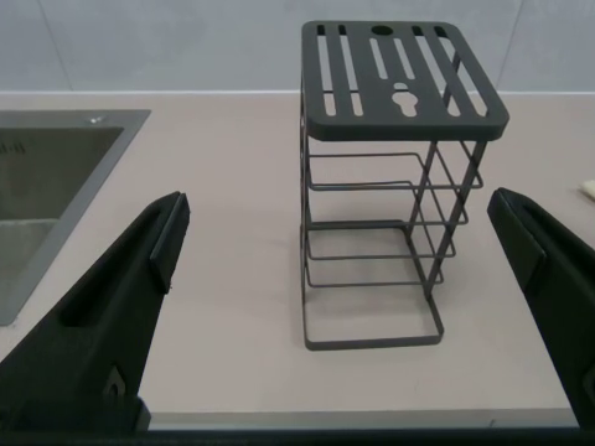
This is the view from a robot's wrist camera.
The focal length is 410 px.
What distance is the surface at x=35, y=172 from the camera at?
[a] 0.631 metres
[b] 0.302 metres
a

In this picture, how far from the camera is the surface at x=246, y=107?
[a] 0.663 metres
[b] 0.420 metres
a

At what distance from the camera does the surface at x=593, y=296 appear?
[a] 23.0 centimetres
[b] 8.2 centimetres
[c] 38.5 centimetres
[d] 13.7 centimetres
b

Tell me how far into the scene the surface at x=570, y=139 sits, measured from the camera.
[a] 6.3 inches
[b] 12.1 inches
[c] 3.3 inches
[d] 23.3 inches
d

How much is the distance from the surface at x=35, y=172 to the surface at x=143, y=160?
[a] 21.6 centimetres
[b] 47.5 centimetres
a

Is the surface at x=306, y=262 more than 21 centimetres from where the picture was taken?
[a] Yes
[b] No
a

